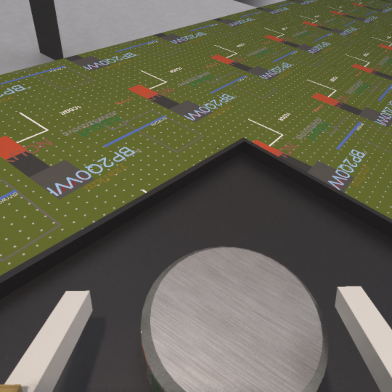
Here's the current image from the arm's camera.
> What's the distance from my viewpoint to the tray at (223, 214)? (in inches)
9.8
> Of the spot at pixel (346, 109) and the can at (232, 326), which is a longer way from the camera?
spot at pixel (346, 109)
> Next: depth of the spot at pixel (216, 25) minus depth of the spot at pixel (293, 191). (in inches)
12.9
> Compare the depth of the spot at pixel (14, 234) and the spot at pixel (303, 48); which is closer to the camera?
spot at pixel (14, 234)
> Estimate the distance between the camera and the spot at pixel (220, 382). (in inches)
5.1
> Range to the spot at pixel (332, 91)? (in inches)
17.4
